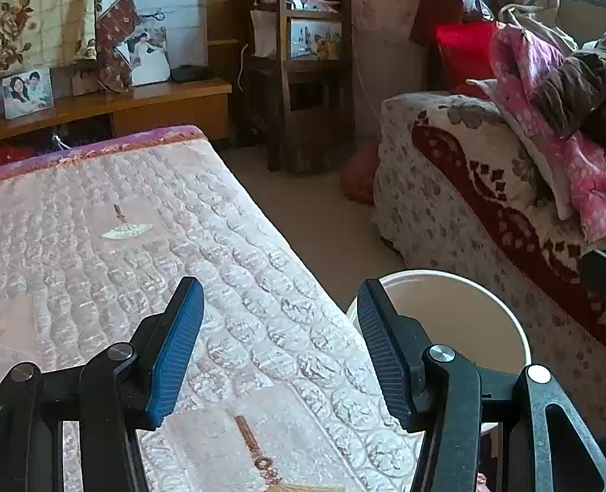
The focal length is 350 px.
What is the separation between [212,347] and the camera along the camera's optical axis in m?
0.285

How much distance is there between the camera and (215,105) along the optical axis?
139.5 centimetres

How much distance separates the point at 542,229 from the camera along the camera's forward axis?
558mm

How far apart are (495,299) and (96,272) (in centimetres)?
52.9

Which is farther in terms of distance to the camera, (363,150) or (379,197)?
(363,150)

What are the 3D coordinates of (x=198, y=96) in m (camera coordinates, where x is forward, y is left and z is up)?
(1.340, 0.443, 0.632)

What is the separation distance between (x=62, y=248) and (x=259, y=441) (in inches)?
13.54

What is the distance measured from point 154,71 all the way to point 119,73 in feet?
0.666

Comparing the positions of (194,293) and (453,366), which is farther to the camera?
(194,293)

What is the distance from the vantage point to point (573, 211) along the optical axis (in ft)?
1.743

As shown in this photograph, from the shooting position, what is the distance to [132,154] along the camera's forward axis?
0.621m

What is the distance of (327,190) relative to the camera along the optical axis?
144.1 centimetres

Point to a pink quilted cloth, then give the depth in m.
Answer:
(59, 286), 0.319 m

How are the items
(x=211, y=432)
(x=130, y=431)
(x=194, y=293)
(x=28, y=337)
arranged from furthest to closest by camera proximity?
(x=28, y=337) → (x=211, y=432) → (x=194, y=293) → (x=130, y=431)

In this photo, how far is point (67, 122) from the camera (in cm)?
114.9

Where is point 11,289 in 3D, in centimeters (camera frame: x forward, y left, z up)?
(30.0, 33.8, -6.5)

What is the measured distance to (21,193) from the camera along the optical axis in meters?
0.476

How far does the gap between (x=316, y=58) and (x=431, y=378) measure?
5.082 ft

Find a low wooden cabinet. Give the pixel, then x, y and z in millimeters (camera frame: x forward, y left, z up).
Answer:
(149,106), at (1260, 636, 570)
